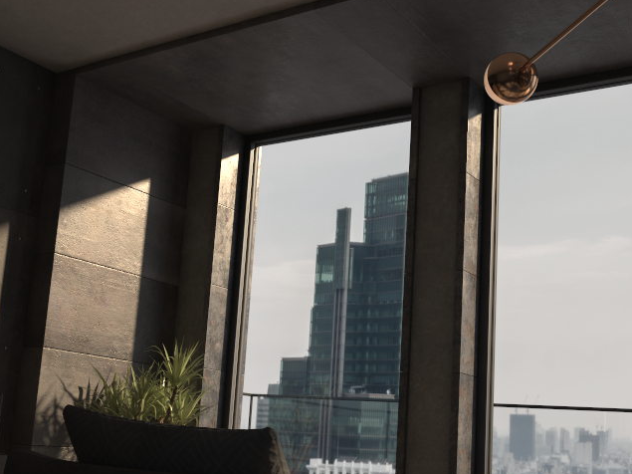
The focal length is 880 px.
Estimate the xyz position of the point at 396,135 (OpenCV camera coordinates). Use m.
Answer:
(0.54, -0.68, 6.03)

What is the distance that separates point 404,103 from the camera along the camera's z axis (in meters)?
5.95

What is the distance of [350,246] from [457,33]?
169cm

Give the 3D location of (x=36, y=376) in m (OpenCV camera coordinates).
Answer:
(-1.73, 0.86, 5.30)

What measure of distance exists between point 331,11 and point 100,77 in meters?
1.82

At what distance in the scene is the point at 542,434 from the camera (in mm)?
5044

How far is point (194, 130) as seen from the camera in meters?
6.69

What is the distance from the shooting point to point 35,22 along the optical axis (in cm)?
514

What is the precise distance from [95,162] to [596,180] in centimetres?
316

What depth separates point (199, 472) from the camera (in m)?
1.49

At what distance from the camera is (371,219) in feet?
19.6

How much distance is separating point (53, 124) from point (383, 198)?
226 cm

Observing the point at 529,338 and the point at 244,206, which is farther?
the point at 244,206

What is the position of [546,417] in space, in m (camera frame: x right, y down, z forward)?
(1.31, 1.03, 5.05)

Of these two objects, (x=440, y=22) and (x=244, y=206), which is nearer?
(x=440, y=22)

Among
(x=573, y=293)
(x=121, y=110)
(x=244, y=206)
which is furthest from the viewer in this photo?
(x=244, y=206)

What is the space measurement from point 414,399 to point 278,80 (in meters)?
2.18

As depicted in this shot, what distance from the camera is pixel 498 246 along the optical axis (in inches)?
215

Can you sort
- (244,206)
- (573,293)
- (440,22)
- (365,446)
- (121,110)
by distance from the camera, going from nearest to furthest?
(440,22) < (573,293) < (365,446) < (121,110) < (244,206)

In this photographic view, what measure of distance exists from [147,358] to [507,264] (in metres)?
2.53

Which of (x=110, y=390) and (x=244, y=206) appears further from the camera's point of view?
(x=244, y=206)

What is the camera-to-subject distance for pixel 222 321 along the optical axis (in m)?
6.32

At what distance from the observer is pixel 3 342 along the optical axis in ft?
17.4
